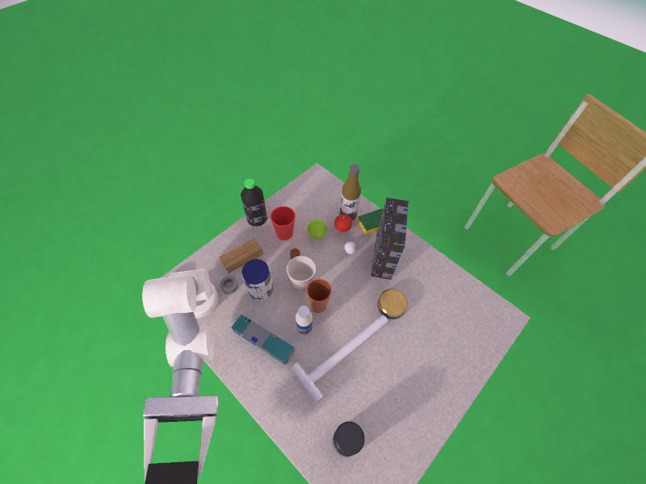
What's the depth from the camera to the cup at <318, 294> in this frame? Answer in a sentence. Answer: The cup at <318, 294> lies at roughly 1085 millimetres from the camera.
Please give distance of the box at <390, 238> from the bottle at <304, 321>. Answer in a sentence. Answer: Between the box at <390, 238> and the bottle at <304, 321>, the distance is 318 millimetres.
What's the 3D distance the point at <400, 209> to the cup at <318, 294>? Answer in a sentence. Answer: Going straight from the point at <400, 209> to the cup at <318, 294> covers 341 millimetres.
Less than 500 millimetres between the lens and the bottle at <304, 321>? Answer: no
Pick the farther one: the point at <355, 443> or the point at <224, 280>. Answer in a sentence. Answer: Depth comparison of the point at <355, 443> and the point at <224, 280>: the farther is the point at <224, 280>.
